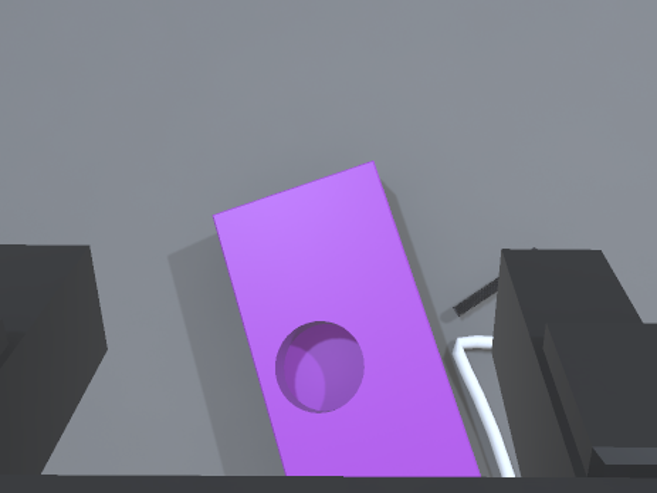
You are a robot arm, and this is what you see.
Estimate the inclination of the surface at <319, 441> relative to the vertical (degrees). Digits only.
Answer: 90
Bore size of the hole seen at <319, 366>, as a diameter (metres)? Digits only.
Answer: 0.027
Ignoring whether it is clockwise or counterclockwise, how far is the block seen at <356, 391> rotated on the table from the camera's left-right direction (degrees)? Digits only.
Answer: 73
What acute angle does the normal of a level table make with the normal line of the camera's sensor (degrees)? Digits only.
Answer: 13
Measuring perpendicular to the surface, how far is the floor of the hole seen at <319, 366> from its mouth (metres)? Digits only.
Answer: 0.013
